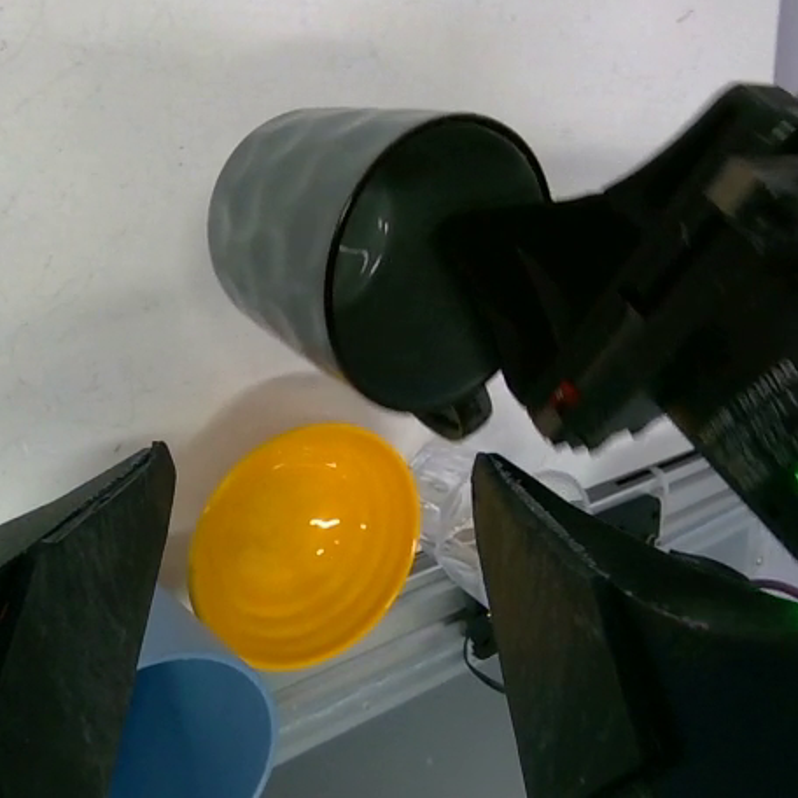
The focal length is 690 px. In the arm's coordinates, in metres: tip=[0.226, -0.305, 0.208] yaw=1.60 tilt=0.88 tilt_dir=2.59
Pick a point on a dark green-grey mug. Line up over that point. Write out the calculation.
Dark green-grey mug: at (333, 202)
Where the gripper would land: (95, 353)
Offset right in the picture: about 0.022 m
Offset up in the picture: about 0.058 m
Picture right, in the arm's axes = (cos(yaw), sin(yaw)) = (cos(1.60), sin(1.60)) = (-0.029, 1.000)
Picture up, in the arm's axes = (-sin(yaw), cos(yaw)) = (-1.000, -0.029)
Move = offset right * picture right + offset up * picture up = 0.022 * (-0.029, 1.000) + 0.058 * (-1.000, -0.029) = (-0.059, 0.020) m
Target = tip + move = (0.226, -0.305) + (-0.059, 0.020) = (0.167, -0.285) m
Distance to move = sqrt((-0.059)^2 + 0.020^2) = 0.062 m
Already lined up (within 0.02 m)? 0.062 >= 0.02, so no
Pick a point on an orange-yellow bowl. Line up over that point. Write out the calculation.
Orange-yellow bowl: at (305, 534)
Where the gripper would land: (95, 353)
Offset right in the picture: about 0.097 m
Offset up in the picture: about -0.101 m
Picture right, in the arm's axes = (cos(yaw), sin(yaw)) = (cos(1.60), sin(1.60)) = (-0.029, 1.000)
Picture up, in the arm's axes = (-sin(yaw), cos(yaw)) = (-1.000, -0.029)
Move = offset right * picture right + offset up * picture up = 0.097 * (-0.029, 1.000) + (-0.101) * (-1.000, -0.029) = (0.098, 0.100) m
Target = tip + move = (0.226, -0.305) + (0.098, 0.100) = (0.324, -0.205) m
Distance to move = sqrt(0.098^2 + 0.100^2) = 0.140 m
Already lined up (within 0.02 m)? 0.140 >= 0.02, so no
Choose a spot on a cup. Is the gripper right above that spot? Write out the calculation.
Cup: at (200, 723)
Where the gripper would land: (95, 353)
Offset right in the picture: about 0.010 m
Offset up in the picture: about -0.135 m
Picture right, in the arm's axes = (cos(yaw), sin(yaw)) = (cos(1.60), sin(1.60)) = (-0.029, 1.000)
Picture up, in the arm's axes = (-sin(yaw), cos(yaw)) = (-1.000, -0.029)
Move = offset right * picture right + offset up * picture up = 0.010 * (-0.029, 1.000) + (-0.135) * (-1.000, -0.029) = (0.135, 0.014) m
Target = tip + move = (0.226, -0.305) + (0.135, 0.014) = (0.361, -0.291) m
Distance to move = sqrt(0.135^2 + 0.014^2) = 0.136 m
Lined up (within 0.02 m)? 0.136 >= 0.02, so no
